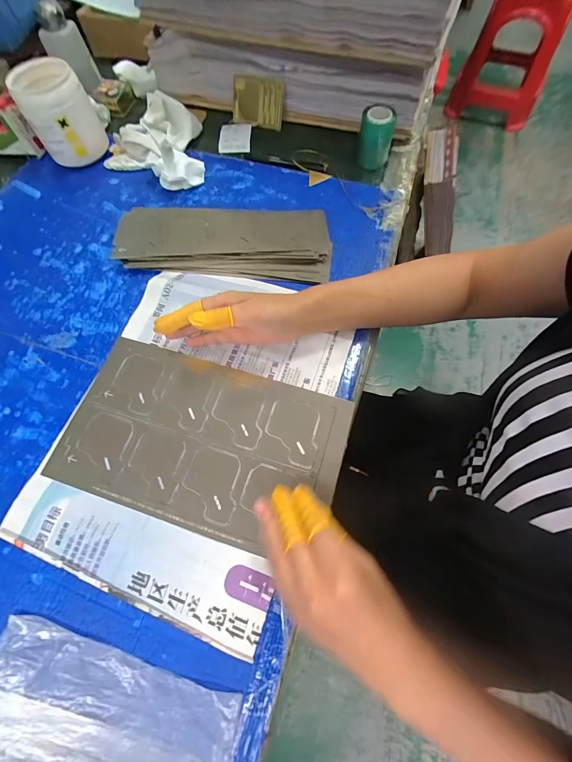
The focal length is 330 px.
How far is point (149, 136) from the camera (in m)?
0.498
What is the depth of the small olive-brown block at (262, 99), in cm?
55.4
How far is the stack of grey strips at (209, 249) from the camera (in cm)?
45.3
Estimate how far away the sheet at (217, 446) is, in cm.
35.6
